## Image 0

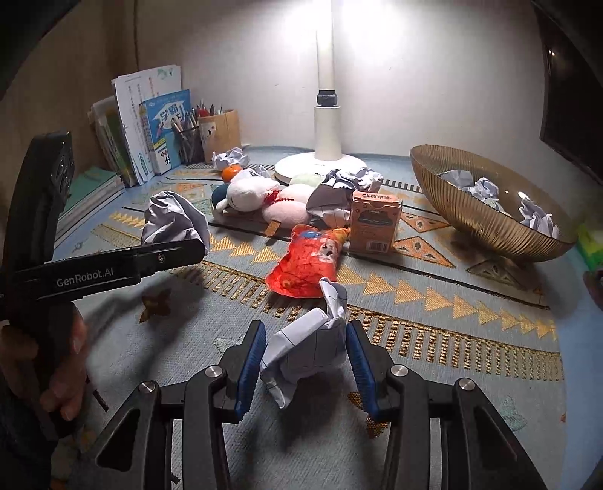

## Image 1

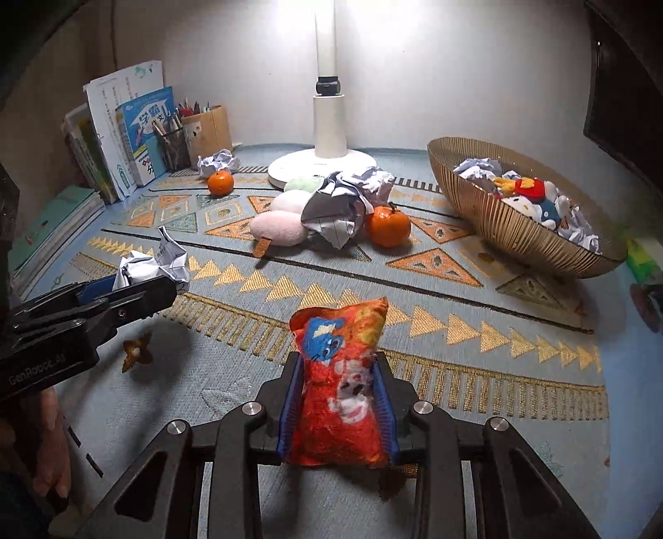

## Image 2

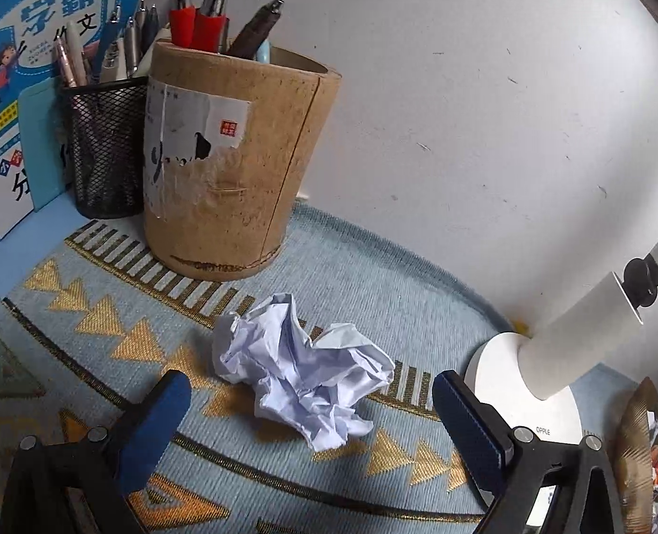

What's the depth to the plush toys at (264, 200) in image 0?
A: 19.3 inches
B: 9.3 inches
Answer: B
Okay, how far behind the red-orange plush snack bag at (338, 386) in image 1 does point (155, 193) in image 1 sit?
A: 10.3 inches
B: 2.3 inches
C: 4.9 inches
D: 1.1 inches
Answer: A
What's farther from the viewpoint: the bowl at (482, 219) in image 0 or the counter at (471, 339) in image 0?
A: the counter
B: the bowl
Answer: B
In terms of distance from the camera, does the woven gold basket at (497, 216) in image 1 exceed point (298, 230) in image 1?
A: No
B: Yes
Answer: A
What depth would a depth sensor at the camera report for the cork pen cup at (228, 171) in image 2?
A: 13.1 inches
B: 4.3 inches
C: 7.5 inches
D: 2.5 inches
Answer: B
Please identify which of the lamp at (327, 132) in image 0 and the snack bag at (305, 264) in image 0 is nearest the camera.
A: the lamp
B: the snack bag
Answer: B
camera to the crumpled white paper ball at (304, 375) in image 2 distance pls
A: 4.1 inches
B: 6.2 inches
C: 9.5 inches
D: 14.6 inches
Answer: A
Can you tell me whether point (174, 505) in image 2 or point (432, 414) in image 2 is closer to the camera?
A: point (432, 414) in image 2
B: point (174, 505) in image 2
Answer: B
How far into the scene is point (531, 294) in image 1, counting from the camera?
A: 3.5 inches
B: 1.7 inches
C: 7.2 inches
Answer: C
